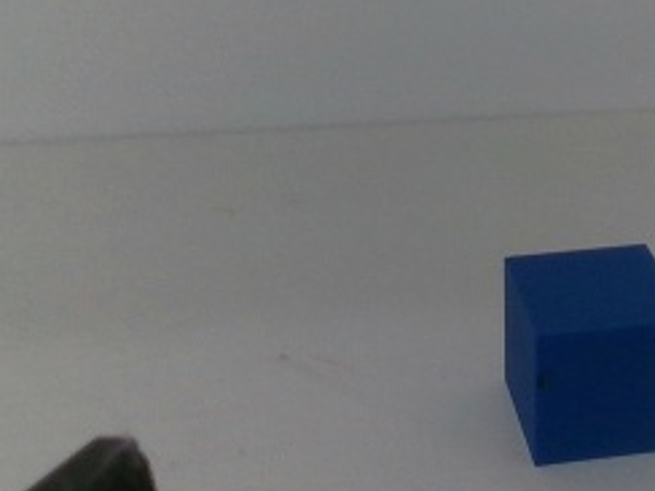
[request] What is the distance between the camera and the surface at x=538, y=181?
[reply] Its depth is about 59.3 cm.
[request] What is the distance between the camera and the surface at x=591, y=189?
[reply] Its depth is about 58.1 cm.
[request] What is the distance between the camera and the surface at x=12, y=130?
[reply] Its depth is about 66.4 cm.
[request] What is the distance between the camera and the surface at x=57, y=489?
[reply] Its depth is about 10.4 cm.
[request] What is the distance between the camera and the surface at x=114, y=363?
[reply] Its depth is about 47.1 cm.
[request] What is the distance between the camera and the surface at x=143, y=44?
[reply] Its depth is about 64.2 cm.
